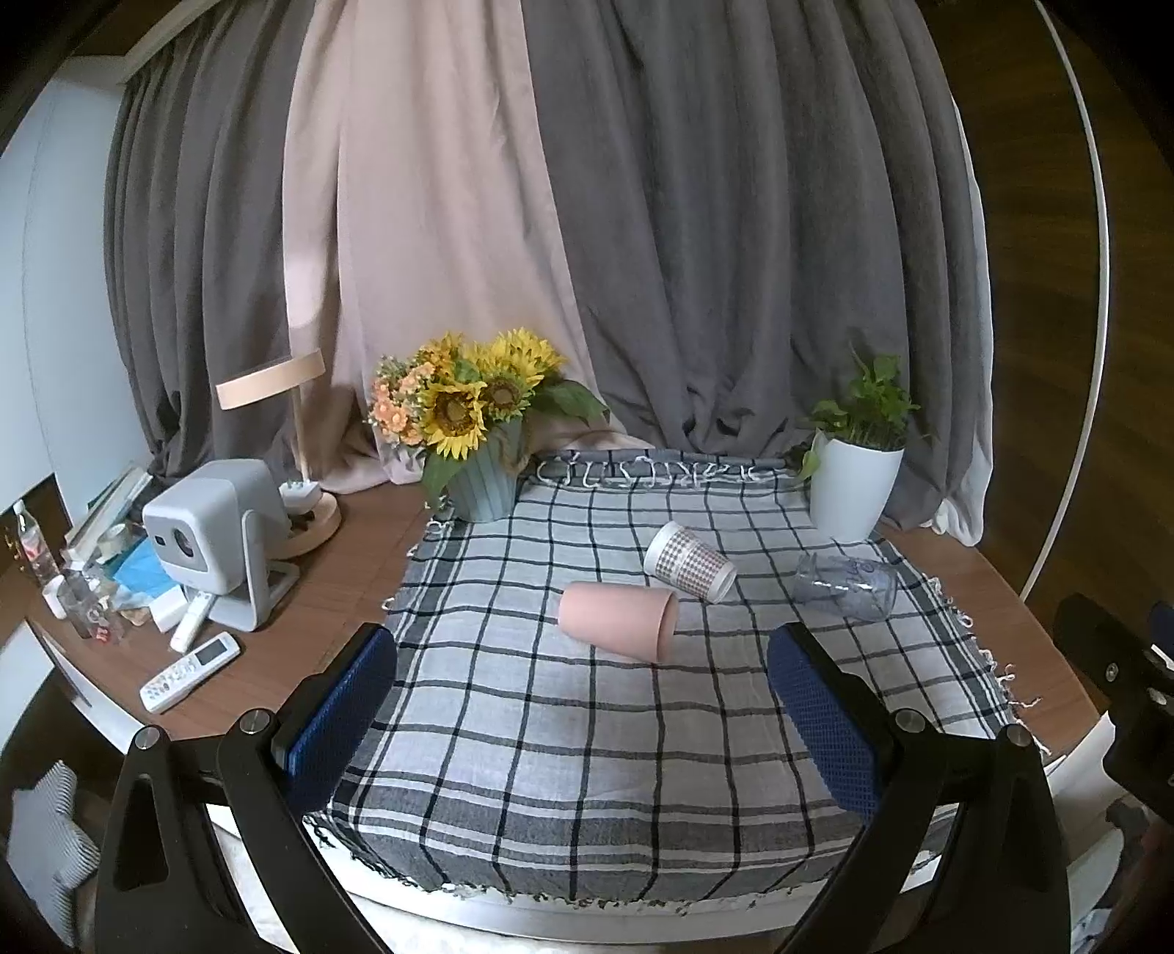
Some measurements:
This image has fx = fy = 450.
[request] To centre the remote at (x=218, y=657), which direction would be counterproductive to pan, left or right?
Options: right | left
[reply] right
[request] In a horizontally flipped copy of this image, which side of the projector would the white patterned cup at (x=679, y=558) be on, left or right?
Options: right | left
[reply] left
[request] Should I tell a person facing the camera to turn to their left from the remote to find the pink cup at (x=617, y=617)?
Options: no | yes
[reply] yes
[request] If the projector were knocked straight sideways toward the closer of the photo's left and right edges, which edge would it head for, left or right?
Options: left | right
[reply] left
